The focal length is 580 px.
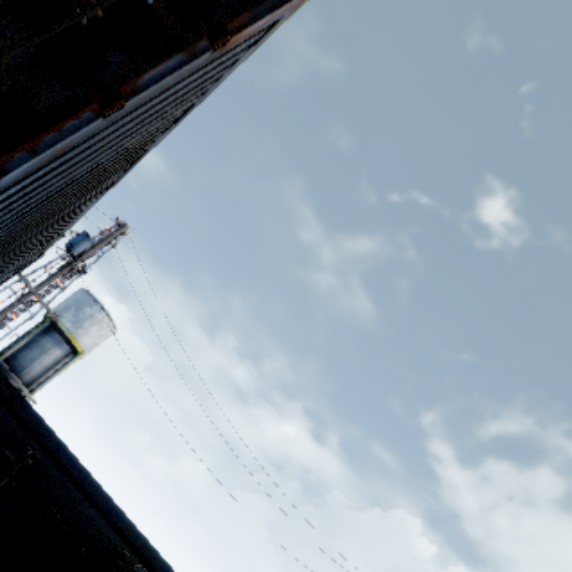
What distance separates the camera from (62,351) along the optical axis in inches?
1526

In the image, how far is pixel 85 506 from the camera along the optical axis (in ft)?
7.64

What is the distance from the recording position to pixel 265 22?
3.33m

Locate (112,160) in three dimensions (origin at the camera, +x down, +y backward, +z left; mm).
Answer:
(-1121, -5233, 1590)

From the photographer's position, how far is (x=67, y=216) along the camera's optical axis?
7.85 metres

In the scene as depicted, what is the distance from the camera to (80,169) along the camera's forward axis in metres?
4.30

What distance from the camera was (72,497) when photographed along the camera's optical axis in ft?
7.57

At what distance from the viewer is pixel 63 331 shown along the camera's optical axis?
3847cm

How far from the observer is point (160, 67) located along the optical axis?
2844 mm

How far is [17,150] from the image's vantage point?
245 centimetres
